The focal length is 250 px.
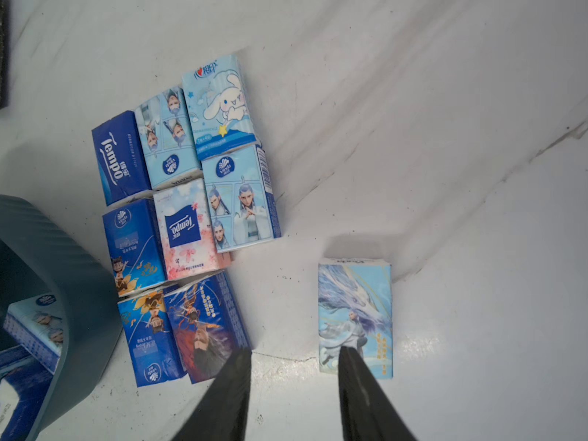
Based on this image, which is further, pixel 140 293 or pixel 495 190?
pixel 140 293

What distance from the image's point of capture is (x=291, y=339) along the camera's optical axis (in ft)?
0.703

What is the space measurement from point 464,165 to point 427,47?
0.090m

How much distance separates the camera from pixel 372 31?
20.1 cm

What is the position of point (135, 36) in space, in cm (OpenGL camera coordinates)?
(-16.8, 18.3, -26.2)

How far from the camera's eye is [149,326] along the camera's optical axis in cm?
21.6

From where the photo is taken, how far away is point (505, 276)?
0.176 meters

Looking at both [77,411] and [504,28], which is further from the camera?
[77,411]

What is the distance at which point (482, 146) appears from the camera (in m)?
0.181

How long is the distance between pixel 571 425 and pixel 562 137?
181 millimetres

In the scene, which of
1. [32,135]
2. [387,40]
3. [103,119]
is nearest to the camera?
[387,40]

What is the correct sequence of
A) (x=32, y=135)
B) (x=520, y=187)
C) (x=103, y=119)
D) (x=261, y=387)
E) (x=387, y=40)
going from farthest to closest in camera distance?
(x=32, y=135), (x=103, y=119), (x=261, y=387), (x=387, y=40), (x=520, y=187)

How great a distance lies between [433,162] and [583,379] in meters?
0.166

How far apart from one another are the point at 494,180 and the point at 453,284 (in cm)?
7.6

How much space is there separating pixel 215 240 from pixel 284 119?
0.114 m

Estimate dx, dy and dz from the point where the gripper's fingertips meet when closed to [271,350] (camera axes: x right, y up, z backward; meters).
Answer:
(-0.020, -0.057, -0.124)

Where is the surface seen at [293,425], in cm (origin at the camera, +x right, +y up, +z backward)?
(-0.1, -16.5, -21.3)

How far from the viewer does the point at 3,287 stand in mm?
302

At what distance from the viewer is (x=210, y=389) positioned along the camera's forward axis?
7.3 centimetres

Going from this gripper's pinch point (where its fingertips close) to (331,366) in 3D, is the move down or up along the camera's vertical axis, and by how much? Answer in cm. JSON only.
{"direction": "down", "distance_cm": 4.6}

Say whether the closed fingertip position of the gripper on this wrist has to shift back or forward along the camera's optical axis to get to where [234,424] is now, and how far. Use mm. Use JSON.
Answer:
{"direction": "back", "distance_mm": 23}

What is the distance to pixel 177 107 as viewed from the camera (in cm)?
21.4

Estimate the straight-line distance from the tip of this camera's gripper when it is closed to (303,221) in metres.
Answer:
0.128

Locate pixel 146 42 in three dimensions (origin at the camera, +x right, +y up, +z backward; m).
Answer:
(-0.155, 0.174, -0.258)

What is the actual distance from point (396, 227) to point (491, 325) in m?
0.091

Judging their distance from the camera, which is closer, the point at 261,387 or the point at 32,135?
the point at 261,387

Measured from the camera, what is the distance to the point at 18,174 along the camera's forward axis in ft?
1.001
